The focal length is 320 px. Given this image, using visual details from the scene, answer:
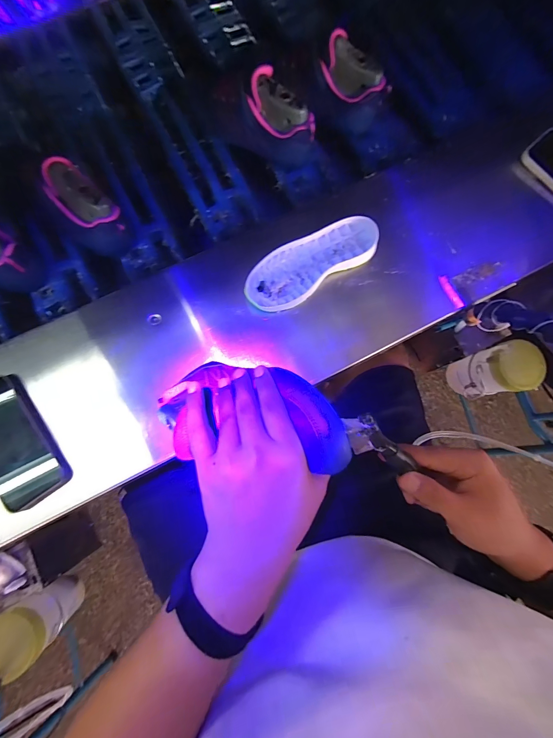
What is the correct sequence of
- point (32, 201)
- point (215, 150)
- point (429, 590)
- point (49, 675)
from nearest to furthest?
point (429, 590), point (32, 201), point (215, 150), point (49, 675)

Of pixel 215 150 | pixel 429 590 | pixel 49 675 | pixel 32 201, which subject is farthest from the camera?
pixel 49 675

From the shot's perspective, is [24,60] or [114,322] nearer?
[114,322]

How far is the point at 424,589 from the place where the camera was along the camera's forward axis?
29.7cm

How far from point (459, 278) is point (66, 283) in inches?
23.25

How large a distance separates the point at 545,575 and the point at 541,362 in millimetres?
311

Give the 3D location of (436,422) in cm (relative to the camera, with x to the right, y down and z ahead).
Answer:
(60.4, 20.1, 121.3)

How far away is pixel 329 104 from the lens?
51.4 cm

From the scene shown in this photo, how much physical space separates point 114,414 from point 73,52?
0.670m

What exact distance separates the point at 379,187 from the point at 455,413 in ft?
3.147

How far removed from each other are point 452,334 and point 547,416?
49.3cm

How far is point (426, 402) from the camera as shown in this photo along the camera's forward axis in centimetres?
121.3

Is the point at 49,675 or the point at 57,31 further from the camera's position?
the point at 49,675

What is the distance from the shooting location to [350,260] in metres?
0.458

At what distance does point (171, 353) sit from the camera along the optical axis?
61.0 cm

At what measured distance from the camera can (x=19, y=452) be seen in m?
0.408

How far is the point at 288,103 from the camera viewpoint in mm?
449

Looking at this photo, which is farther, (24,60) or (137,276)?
(24,60)

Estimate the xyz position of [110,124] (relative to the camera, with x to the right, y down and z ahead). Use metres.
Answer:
(-0.279, -0.411, 0.541)

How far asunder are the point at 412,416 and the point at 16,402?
0.614m

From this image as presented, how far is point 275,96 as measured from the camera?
0.447 m

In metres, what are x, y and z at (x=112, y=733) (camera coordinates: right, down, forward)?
(-0.115, 0.256, 0.225)

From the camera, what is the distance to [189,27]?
0.580 meters
